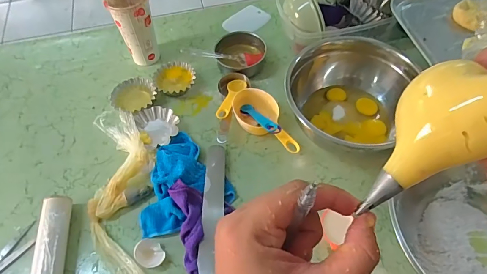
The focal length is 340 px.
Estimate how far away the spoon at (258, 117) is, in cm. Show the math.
Opposite edges: (242, 106), (278, 132)
Physical size parallel to the image plane: about 8.8 cm
Size in pixels = sqrt((278 - 242)^2 + (132 - 106)^2) = 44 px
Distance from the camera = focal length * physical size / size in pixels = 340 * 8.8 / 44 = 68.0 cm
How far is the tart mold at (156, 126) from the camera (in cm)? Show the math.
Opposite edges: (135, 121), (179, 121)
Physical size parallel to the image plane: about 9.0 cm
Size in pixels = 179 - 135 = 44 px
Distance from the camera = focal length * physical size / size in pixels = 340 * 9.0 / 44 = 69.5 cm
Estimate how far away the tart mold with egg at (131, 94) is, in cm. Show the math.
Opposite edges: (110, 94), (156, 94)
Physical size parallel to the image plane: about 9.9 cm
Size in pixels = 156 - 110 = 46 px
Distance from the camera = focal length * physical size / size in pixels = 340 * 9.9 / 46 = 73.2 cm
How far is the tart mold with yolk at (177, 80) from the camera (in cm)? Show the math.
Opposite edges: (153, 78), (195, 78)
Physical size parallel to the image plane: about 9.5 cm
Size in pixels = 195 - 153 = 42 px
Distance from the camera = focal length * physical size / size in pixels = 340 * 9.5 / 42 = 76.9 cm
